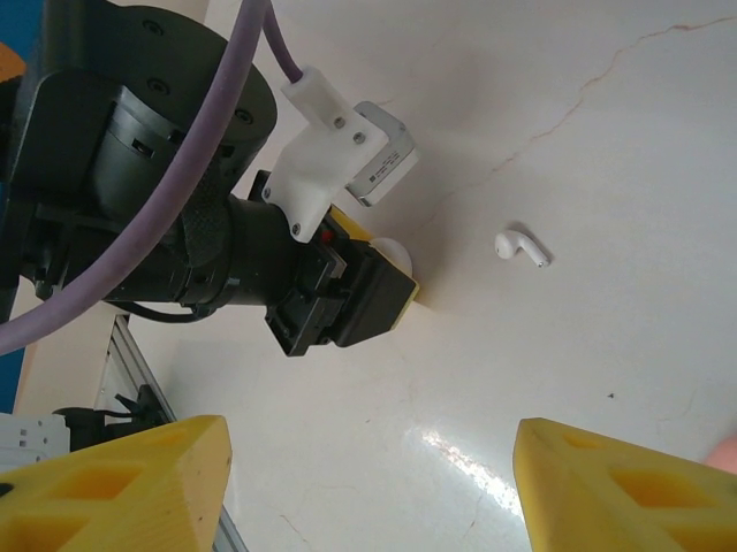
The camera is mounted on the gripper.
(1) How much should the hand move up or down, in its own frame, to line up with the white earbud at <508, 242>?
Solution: 24 millimetres down
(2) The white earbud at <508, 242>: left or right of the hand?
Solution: right
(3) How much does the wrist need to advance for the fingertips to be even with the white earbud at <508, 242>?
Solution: 165 millimetres
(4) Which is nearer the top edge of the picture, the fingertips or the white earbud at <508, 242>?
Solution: the white earbud at <508, 242>
